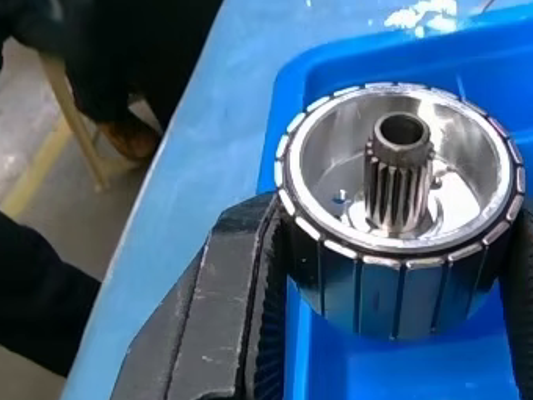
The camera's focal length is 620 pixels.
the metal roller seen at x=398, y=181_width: 33 millimetres
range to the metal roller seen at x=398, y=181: 83 millimetres
